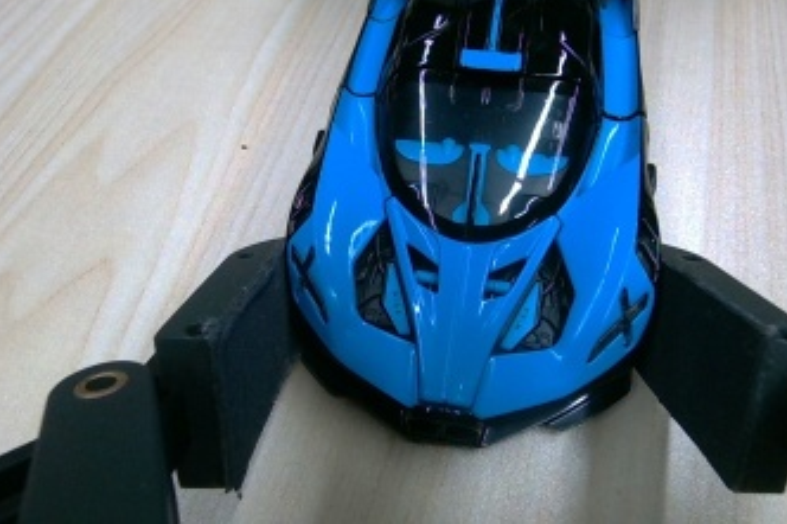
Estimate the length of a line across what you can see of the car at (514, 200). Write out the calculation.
Real size ≈ 6.1 cm
Endpoints: (292, 200), (650, 200)
Apparent size = 650 - 292 = 358 px
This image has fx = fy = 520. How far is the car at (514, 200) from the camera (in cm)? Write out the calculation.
Distance from the camera = focal length × real size / apparent size = 520 × 6.1 / 358 = 8.9 cm
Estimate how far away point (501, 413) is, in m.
0.086
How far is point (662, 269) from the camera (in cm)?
8.2
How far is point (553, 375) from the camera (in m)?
0.086
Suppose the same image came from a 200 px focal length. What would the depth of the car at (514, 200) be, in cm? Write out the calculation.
Distance from the camera = focal length × real size / apparent size = 200 × 6.1 / 358 = 3.4 cm
